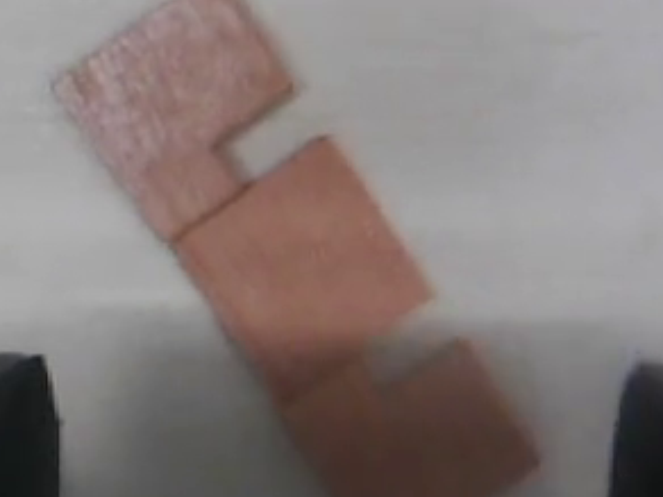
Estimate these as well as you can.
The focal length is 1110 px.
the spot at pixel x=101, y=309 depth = 5.9 in.
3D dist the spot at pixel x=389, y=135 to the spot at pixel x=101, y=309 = 1.8 in.
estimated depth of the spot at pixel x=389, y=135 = 5.7 in.
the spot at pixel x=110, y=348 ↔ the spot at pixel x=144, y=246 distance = 0.6 in.
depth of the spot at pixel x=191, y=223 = 5.8 in.
